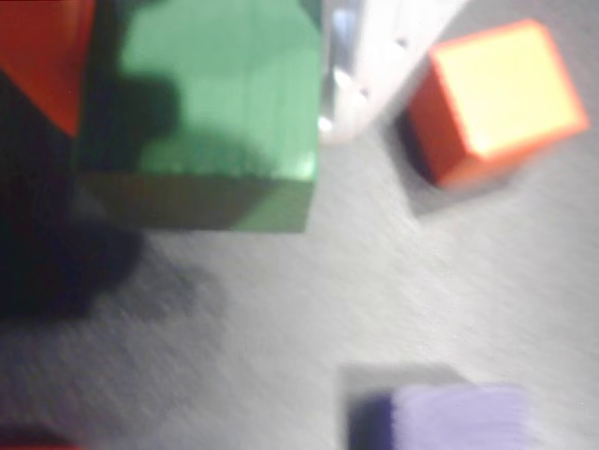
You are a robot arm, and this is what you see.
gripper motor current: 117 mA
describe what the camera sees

A blurry close-up of colored blocks, including green, orange and purple ones, on a grey surface, with a pale metallic-looking part at the top and dark shadows on the left.

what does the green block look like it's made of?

It looks like painted wood.

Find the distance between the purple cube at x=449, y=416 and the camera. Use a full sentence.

The depth of the purple cube at x=449, y=416 is 8.8 centimeters.

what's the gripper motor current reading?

The gripper motor current is 117 mA.

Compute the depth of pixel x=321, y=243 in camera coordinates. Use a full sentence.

Pixel x=321, y=243 sits 11.5 centimeters from the camera.

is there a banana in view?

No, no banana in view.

